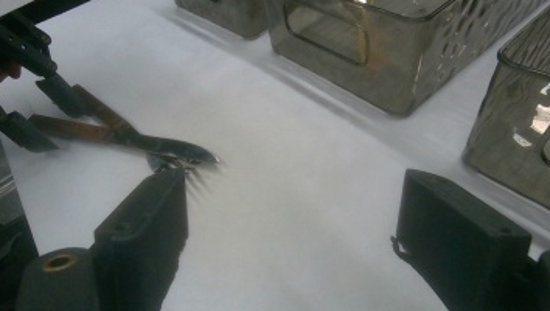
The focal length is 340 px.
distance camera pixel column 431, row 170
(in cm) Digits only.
21.7
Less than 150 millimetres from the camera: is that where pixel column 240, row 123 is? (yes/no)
No.
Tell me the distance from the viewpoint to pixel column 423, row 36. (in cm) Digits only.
19.9
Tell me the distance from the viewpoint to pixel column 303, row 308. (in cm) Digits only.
17.4
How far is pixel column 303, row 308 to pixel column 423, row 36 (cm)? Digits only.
16.6
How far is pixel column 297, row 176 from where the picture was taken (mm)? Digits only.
229
